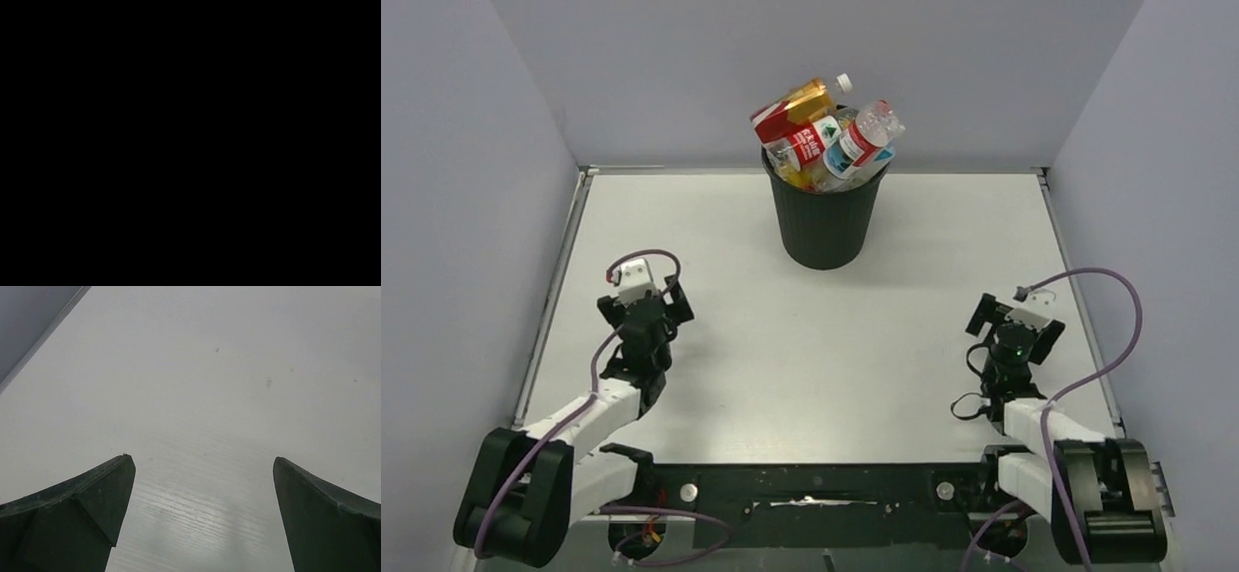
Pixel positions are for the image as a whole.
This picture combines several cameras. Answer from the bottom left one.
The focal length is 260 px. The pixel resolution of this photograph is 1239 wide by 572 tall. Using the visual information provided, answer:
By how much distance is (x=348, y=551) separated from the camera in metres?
0.06

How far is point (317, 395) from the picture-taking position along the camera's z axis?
0.911 feet

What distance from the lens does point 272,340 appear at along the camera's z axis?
12.40 inches

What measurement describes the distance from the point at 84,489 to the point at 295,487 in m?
0.08

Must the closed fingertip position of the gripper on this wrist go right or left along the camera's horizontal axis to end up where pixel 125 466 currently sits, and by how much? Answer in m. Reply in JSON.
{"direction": "left", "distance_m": 0.041}

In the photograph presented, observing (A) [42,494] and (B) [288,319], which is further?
(B) [288,319]

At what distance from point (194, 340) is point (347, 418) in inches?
7.73

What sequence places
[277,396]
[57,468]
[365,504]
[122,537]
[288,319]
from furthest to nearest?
1. [288,319]
2. [277,396]
3. [57,468]
4. [122,537]
5. [365,504]

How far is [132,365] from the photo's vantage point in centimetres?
29.9

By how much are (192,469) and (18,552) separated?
0.18 m

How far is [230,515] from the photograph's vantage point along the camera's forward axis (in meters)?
0.22

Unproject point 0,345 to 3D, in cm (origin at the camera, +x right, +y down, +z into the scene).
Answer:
(-22.5, -9.9, 32.4)

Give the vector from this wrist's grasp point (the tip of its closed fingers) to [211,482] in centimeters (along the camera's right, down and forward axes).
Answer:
(1.2, 3.1, 8.8)

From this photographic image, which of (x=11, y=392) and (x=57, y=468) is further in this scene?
(x=11, y=392)

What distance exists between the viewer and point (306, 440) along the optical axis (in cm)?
25.4

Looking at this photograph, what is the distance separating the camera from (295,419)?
0.870 ft

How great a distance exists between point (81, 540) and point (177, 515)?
13.8 centimetres

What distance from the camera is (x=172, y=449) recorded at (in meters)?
0.25

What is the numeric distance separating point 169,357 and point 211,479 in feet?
0.49

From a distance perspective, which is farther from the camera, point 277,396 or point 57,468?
point 277,396

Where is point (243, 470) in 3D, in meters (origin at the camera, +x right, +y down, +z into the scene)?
(0.051, 0.040, 0.242)

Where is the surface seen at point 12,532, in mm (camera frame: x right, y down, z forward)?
(-42, 24, 63)

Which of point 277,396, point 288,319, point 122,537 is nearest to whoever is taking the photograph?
point 122,537

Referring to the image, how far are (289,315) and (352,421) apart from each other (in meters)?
0.17

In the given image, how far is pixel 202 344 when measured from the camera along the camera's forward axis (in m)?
0.31

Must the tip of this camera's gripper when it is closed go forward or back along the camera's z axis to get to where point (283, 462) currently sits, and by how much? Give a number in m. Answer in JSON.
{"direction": "back", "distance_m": 0.025}

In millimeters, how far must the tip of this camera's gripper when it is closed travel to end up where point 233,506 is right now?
99
